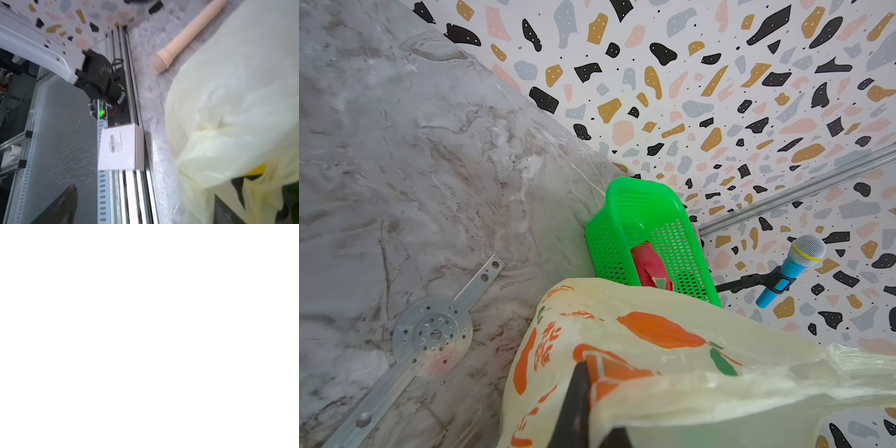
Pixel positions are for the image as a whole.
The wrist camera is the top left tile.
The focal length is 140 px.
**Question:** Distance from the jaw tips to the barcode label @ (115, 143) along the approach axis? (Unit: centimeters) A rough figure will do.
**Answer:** Approximately 18 centimeters

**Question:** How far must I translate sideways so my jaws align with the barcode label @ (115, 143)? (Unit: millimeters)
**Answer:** Left by 45 millimeters

